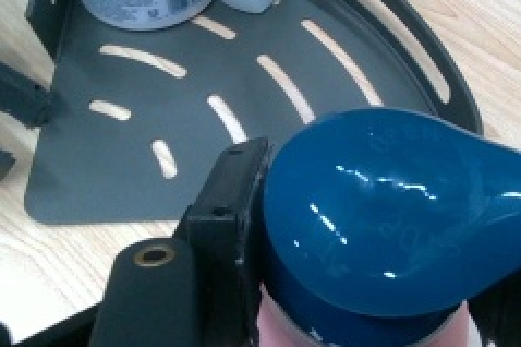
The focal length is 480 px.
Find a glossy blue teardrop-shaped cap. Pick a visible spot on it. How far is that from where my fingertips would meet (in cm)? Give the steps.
Where the fingertips would meet: at (346, 184), depth ≈ 11.2 cm
Glossy blue teardrop-shaped cap: at (413, 210), depth ≈ 7.0 cm
Ahead = object depth - fingertip depth = 7.0 - 11.2 = -4.2 cm
Right of the fingertips ≈ 0.7 cm
Down from the fingertips ≈ 0.1 cm
Straight-line distance = sqrt(ahead^2 + right^2 + down^2) = sqrt((-4.2)^2 + 0.7^2 + 0.1^2) = 4.3 cm
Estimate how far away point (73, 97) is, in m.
0.264
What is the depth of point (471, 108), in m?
0.227
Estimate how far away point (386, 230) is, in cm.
7.0
